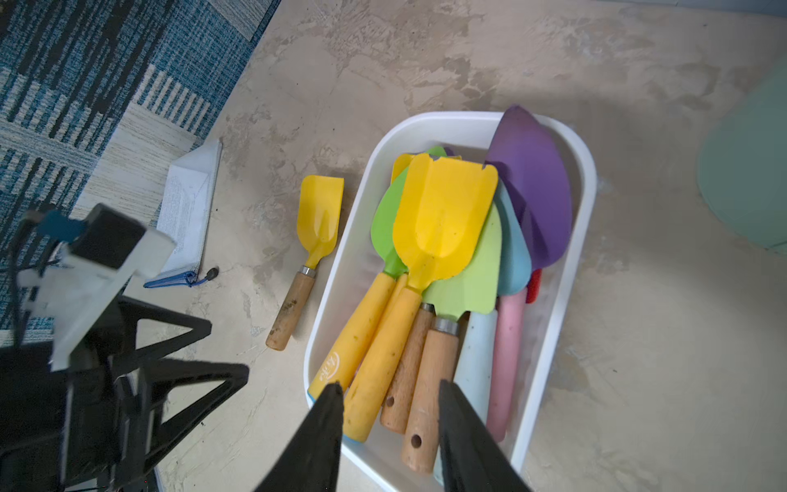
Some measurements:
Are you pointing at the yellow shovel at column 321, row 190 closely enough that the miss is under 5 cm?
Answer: No
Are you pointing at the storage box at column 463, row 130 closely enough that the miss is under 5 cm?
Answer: No
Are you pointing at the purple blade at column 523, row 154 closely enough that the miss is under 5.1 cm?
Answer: No
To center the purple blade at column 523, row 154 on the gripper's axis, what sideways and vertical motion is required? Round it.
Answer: Right by 9 cm and up by 5 cm
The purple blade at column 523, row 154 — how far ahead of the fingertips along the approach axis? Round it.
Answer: 13 cm
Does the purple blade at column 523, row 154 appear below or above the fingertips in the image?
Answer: Above
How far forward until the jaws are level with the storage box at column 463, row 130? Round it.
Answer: 17 cm
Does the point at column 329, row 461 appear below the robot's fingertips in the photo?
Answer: Yes
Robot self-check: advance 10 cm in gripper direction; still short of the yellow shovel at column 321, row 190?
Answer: Yes
